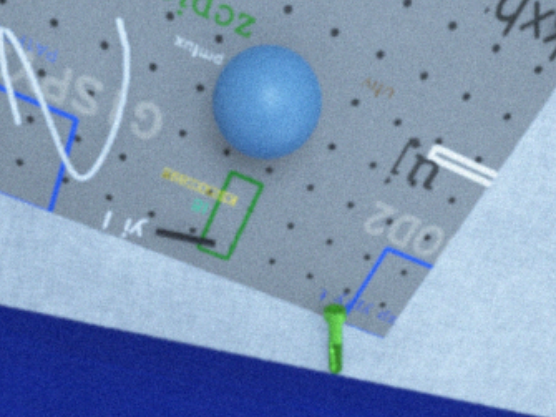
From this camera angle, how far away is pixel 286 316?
39.0 centimetres

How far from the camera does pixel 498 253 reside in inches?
14.89

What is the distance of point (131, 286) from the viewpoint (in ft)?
1.230

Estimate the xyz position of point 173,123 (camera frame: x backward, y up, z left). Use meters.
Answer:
(-0.334, 0.048, 0.061)

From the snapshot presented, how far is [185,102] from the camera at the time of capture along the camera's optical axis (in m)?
0.330

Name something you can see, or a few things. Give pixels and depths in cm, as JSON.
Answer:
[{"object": "bolt", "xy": [334, 334], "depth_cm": 38.2}, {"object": "ball", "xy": [266, 102], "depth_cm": 27.6}]

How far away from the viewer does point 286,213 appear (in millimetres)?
360

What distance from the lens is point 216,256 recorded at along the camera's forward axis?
369 mm

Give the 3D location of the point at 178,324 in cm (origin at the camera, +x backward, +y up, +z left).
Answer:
(-38.8, -8.2, 7.1)

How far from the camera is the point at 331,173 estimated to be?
1.152 ft

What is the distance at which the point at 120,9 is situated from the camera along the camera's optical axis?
310mm
